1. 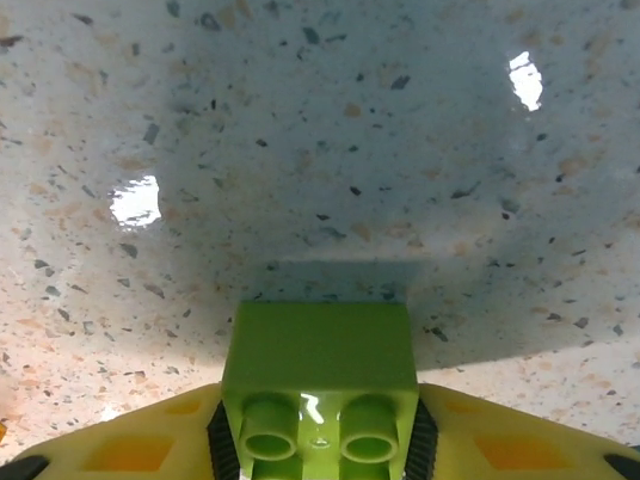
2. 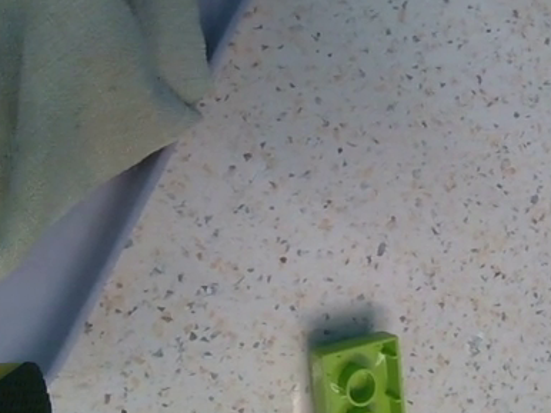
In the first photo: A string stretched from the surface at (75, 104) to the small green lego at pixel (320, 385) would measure 56 mm.
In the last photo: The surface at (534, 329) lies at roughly 245 mm from the camera.
